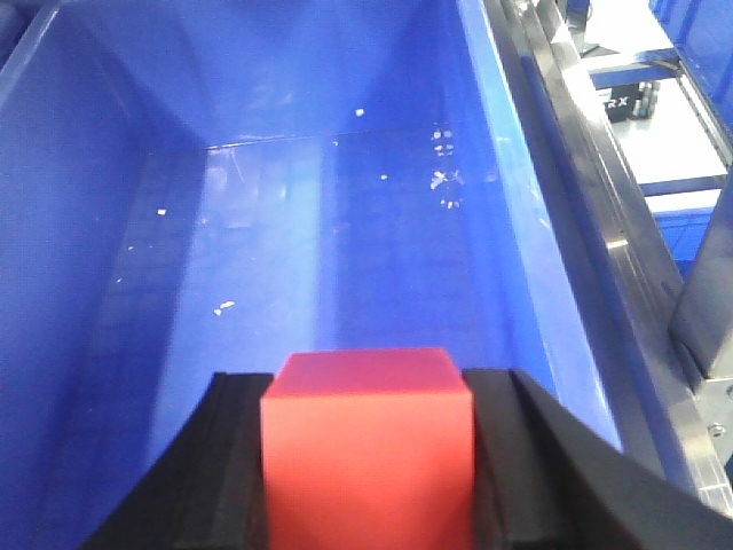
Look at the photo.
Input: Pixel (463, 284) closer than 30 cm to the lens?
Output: no
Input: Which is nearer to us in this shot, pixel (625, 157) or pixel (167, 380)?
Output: pixel (167, 380)
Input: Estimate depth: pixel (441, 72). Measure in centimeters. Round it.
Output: 53 cm
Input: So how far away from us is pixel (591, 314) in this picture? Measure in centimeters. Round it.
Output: 44 cm
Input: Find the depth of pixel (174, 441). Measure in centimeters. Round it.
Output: 9 cm
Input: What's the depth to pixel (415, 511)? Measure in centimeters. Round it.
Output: 9 cm
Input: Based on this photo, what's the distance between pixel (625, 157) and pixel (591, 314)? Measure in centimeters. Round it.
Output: 18 cm
